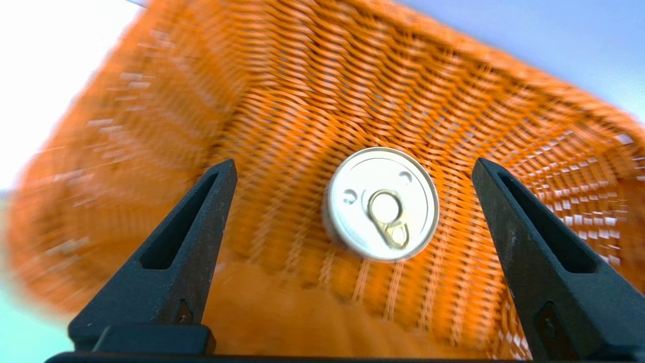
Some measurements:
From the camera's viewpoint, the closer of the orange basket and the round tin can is the round tin can.
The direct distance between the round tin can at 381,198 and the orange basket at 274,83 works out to 0.12 m.
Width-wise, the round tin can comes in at 0.07 m.
